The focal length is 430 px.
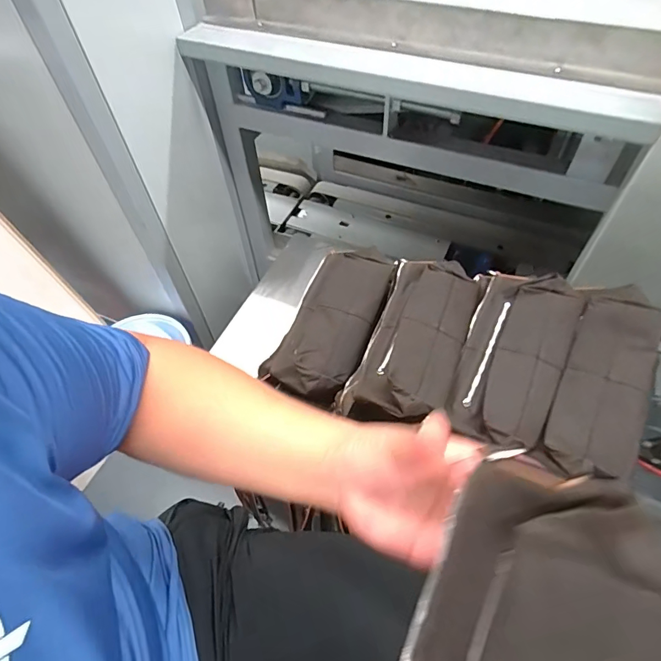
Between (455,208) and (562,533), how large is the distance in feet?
4.09

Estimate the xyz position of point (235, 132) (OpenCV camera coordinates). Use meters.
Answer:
(-0.205, -0.427, 0.938)

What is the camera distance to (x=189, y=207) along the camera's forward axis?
110.9cm

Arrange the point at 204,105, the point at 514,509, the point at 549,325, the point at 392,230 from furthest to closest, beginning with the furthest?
1. the point at 392,230
2. the point at 204,105
3. the point at 549,325
4. the point at 514,509

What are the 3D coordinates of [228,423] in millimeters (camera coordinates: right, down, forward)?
(-81, 74, 347)

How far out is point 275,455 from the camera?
332 millimetres

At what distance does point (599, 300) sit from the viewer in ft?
1.77

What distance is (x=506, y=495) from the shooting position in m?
0.22

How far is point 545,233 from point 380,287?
2.599 feet

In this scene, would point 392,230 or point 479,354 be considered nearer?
point 479,354

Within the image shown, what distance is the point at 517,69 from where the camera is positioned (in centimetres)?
65.2

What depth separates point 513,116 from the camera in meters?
0.64

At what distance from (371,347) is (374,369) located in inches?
1.73

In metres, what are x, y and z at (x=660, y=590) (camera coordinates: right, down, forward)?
(0.132, 0.104, 0.174)

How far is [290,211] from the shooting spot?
4.712ft

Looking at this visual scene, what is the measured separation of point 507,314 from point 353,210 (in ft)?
2.98

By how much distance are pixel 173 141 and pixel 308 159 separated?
58.1 cm

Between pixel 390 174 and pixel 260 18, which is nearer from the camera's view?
pixel 260 18

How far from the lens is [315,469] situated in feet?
1.06

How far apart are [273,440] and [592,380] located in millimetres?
388

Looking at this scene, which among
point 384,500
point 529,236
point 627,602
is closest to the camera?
point 627,602

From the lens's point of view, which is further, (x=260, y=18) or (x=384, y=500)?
(x=260, y=18)

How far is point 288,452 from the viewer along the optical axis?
1.084ft
